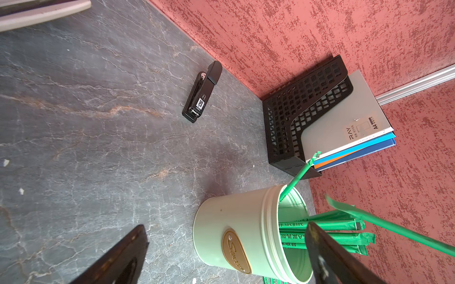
If the jaws kept going straight ahead, would they pass within 3cm of the black stapler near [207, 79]? Yes or no?
=> no
Say the move that gets the fingers lined up with the brown oval badge.
=> 0.7cm right; 12.1cm down
Quick one: depth of the black stapler?
=> 34.6cm
Tell me how far into the scene the brown oval badge sits, measured from the camera.
=> 21.0cm
